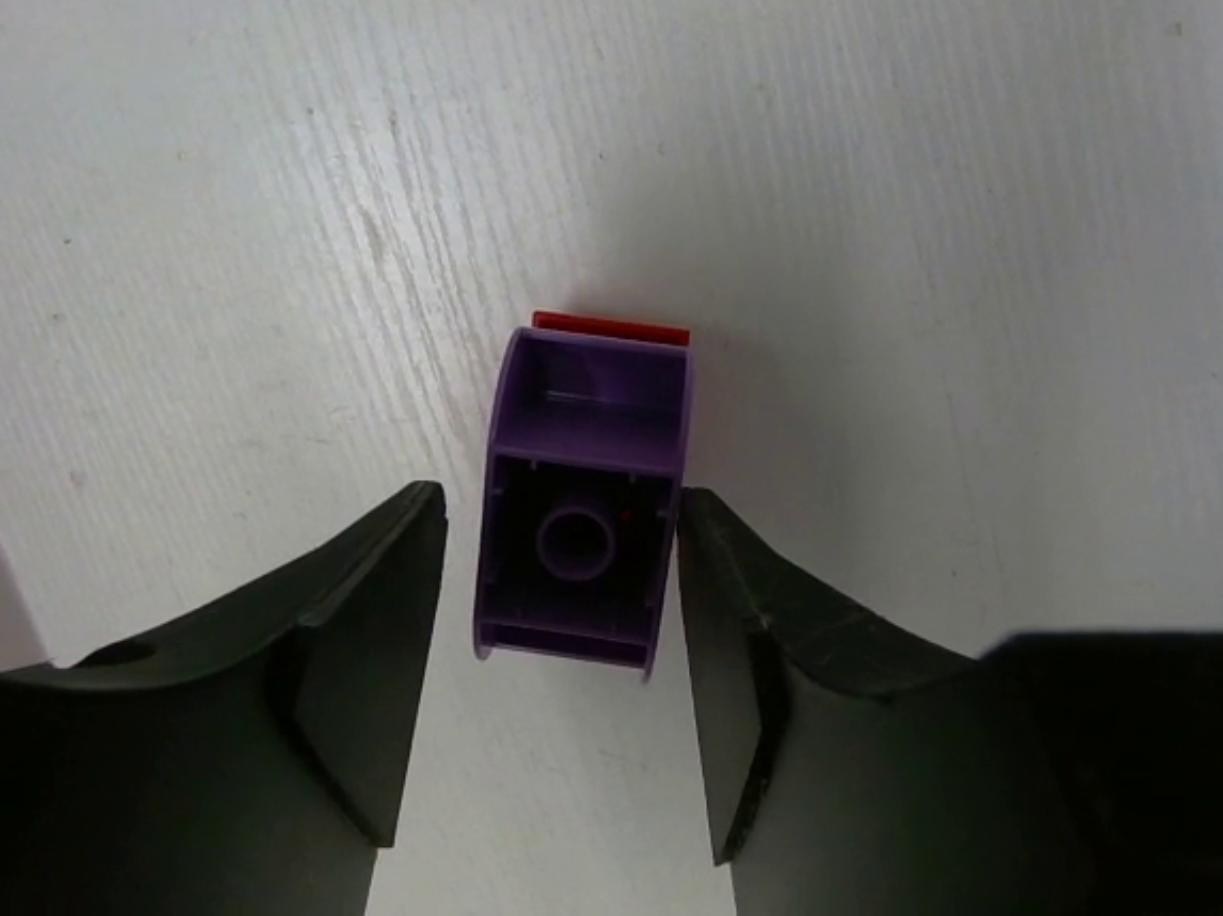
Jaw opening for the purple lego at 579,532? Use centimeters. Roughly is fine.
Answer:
It measures about 3 centimeters.
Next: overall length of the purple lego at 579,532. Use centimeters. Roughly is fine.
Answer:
It's 6 centimeters long.
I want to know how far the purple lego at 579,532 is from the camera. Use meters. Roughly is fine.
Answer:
Roughly 0.14 meters.
